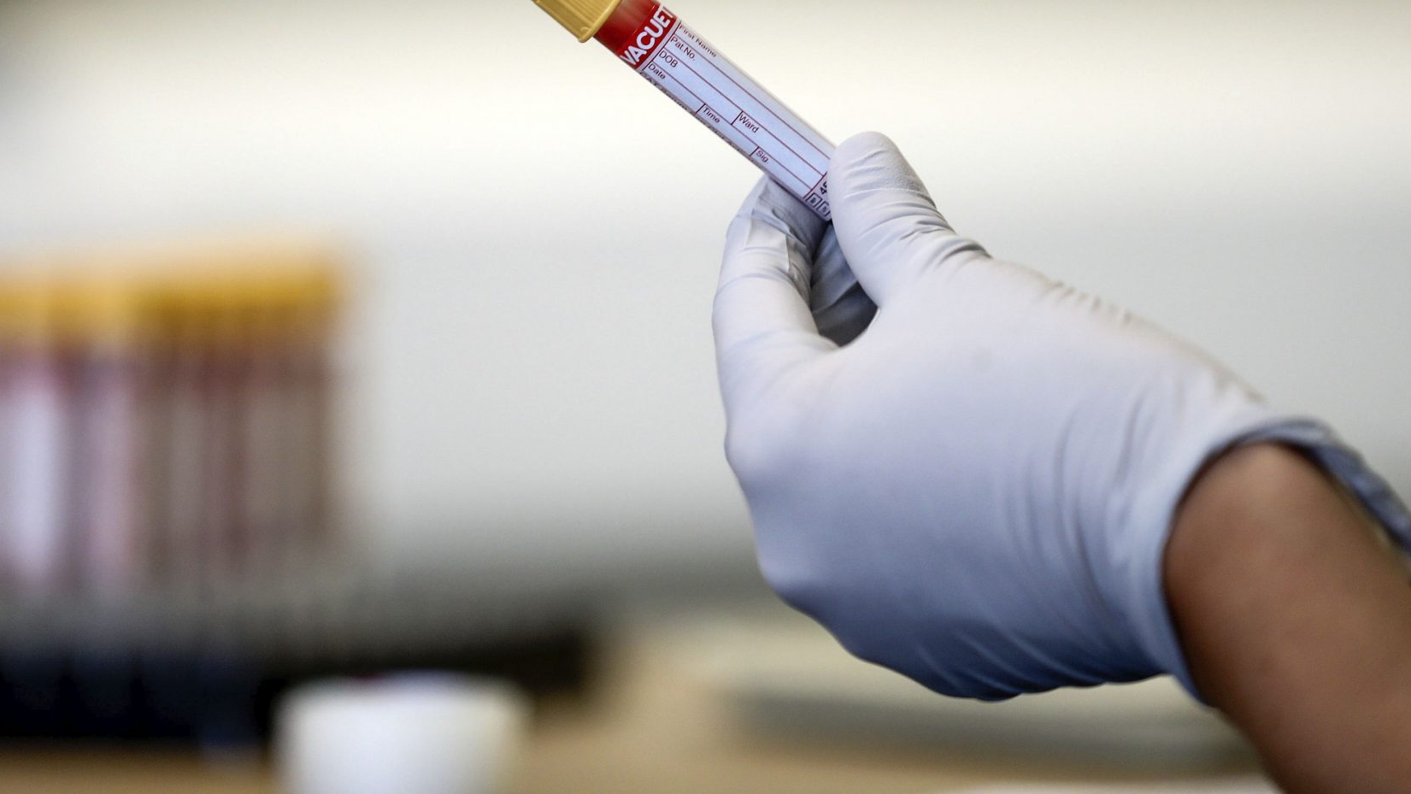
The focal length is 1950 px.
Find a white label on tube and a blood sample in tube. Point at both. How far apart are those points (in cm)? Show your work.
White label on tube: at (741, 114), depth ≈ 38.2 cm
Blood sample in tube: at (682, 66), depth ≈ 37.9 cm
Offset across the image ≈ 1.5 cm
Depth offset = 38.2 − 37.9 = 0.3 cm
Total distance = √(offset across the image² + depth offset²) = √(1.5² + 0.3²) = 1.5 cm
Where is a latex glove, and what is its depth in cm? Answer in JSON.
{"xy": [971, 444], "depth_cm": 33.6}
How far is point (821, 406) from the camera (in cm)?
34.9
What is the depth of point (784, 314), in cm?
37.2
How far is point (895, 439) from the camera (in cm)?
34.0
